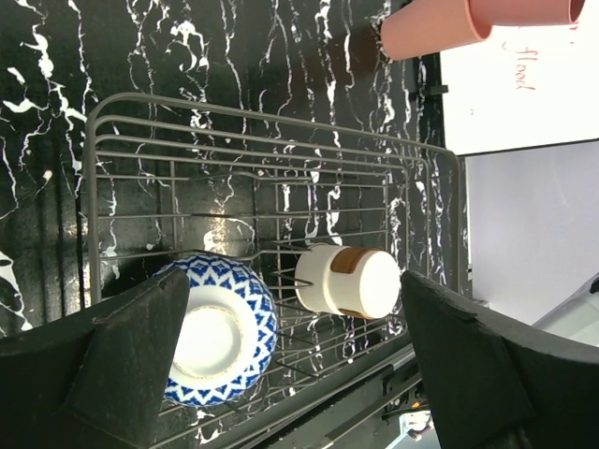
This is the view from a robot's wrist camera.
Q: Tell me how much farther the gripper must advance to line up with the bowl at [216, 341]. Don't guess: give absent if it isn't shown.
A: About 1.5 centimetres
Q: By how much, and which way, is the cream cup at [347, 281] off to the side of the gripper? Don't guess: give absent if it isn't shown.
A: Right 4.5 centimetres
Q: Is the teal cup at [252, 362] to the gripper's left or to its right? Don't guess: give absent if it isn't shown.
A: absent
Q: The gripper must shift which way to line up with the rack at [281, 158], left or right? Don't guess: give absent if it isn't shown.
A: Left
